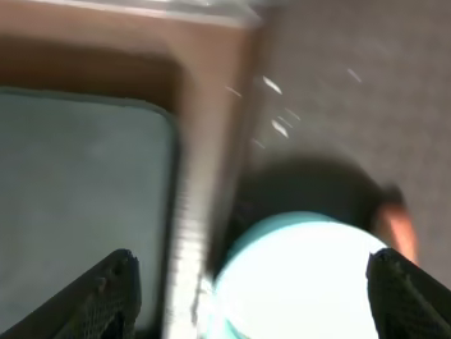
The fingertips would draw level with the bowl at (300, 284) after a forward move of 12.5 cm.
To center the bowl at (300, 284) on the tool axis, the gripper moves 3.3 cm to the right and 14.0 cm down.
